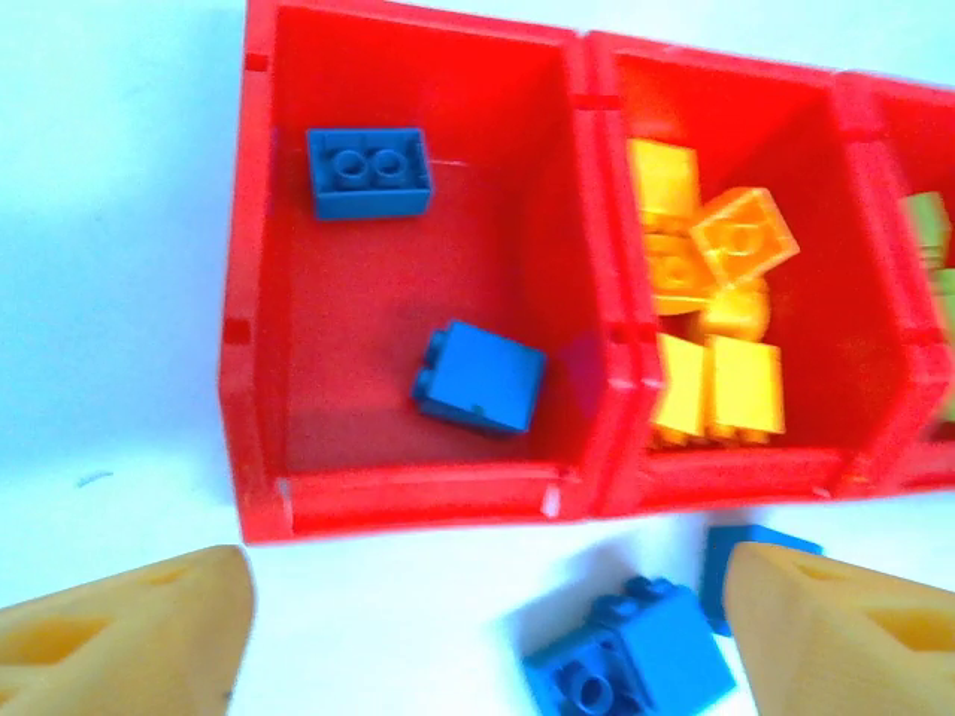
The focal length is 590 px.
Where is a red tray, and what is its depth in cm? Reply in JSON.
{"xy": [523, 249], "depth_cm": 26.6}
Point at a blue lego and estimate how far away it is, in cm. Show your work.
Location: (369, 172)
Endpoints: (310, 175), (428, 170)
Size in the image = √((428 − 310)² + (175 − 170)²) = 118 px
Physical size ≈ 4.9 cm
Depth = focal length × physical size / size in the image = 590 × 4.9 / 118 = 24.5 cm
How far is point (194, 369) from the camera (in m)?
0.226
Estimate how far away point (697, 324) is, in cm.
27.1
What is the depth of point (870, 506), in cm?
28.3
